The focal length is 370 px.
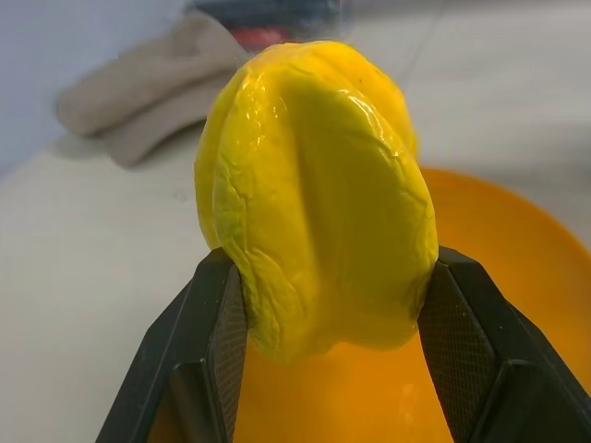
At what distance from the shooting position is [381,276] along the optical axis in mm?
84

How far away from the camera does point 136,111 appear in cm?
38.0

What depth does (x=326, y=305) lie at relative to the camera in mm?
90

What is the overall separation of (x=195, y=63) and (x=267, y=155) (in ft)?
1.120

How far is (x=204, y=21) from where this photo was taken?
421mm

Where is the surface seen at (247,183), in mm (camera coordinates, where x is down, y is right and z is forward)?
(-8, -10, 76)

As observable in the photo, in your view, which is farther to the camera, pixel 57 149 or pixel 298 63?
pixel 57 149

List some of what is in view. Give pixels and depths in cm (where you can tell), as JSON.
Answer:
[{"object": "plate", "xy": [526, 267]}, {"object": "fruit", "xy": [319, 194], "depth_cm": 8.2}]

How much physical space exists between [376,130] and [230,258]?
0.041m

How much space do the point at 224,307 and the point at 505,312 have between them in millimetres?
51

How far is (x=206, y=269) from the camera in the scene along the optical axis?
0.076m

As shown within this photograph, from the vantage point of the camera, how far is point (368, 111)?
7.5 cm

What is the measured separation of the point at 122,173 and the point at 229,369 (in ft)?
1.167

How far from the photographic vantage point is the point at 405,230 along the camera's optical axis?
0.078 meters

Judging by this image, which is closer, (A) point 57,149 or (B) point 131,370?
(B) point 131,370

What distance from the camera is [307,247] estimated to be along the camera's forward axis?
0.084 metres

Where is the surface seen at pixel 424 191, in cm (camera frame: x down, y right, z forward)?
(-0.7, 2.7, 7.7)

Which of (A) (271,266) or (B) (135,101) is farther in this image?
(B) (135,101)
